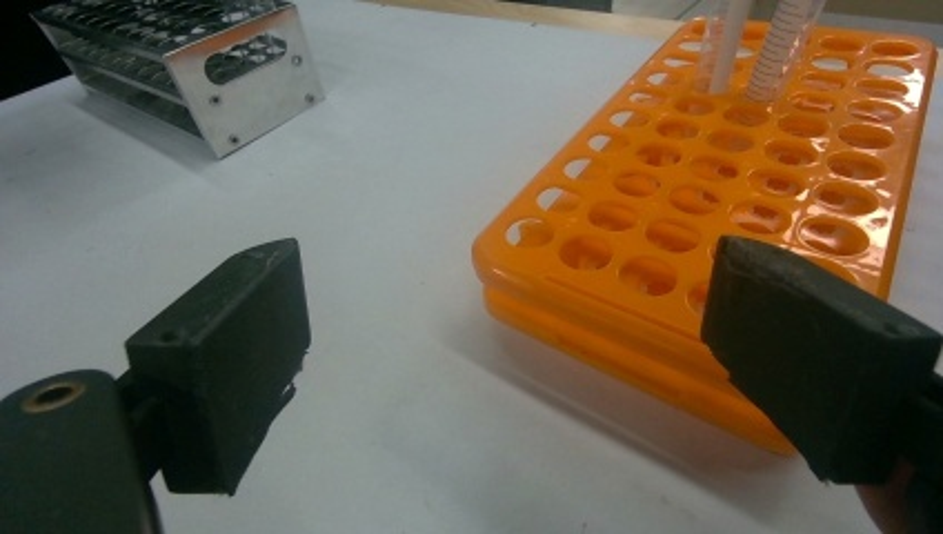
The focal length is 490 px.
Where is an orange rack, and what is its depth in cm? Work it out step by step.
Location: (692, 165)
Endpoints: (591, 119), (892, 269)
Size in the image = √((892 - 591)² + (269 - 119)²) = 336 px
Actual size ≈ 12.8 cm
Distance = focal length · actual size / size in the image = 490 · 12.8 / 336 = 18.7 cm
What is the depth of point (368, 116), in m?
0.363
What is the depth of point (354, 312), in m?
0.227
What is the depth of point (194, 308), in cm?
7.2
